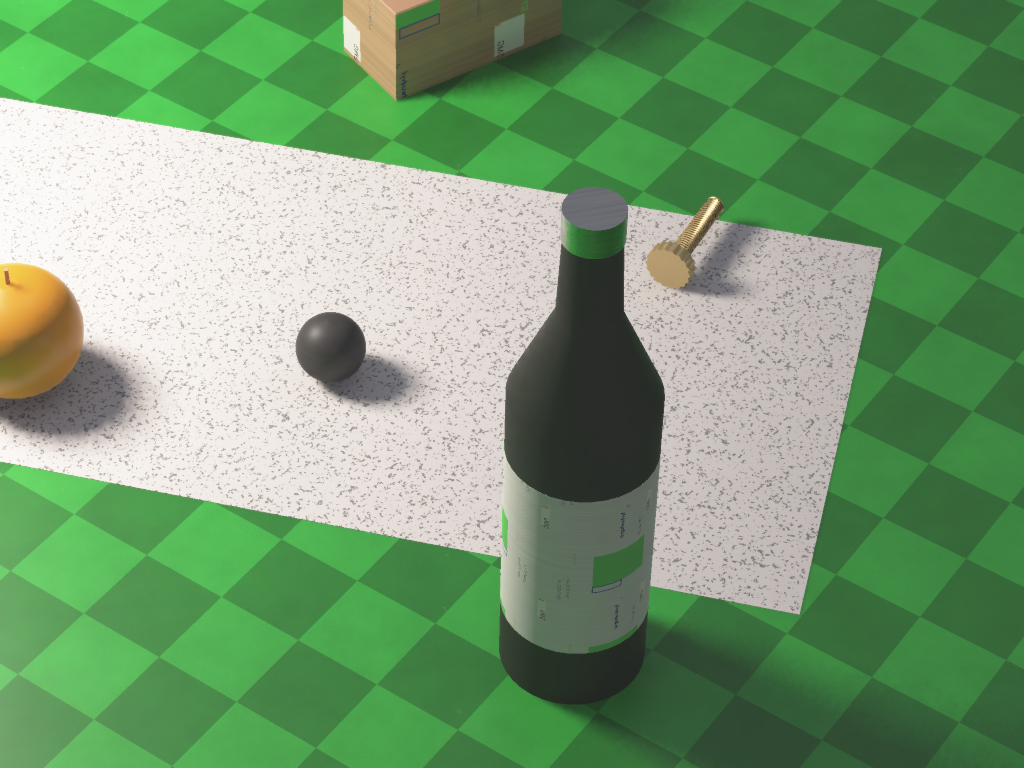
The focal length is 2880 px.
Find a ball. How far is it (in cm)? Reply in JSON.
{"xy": [330, 347], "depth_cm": 161.0}
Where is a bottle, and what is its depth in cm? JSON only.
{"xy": [580, 475], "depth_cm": 135.6}
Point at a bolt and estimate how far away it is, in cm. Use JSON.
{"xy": [677, 255], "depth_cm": 168.1}
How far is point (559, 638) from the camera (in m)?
1.438
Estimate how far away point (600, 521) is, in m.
1.379
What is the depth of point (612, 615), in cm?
143.1
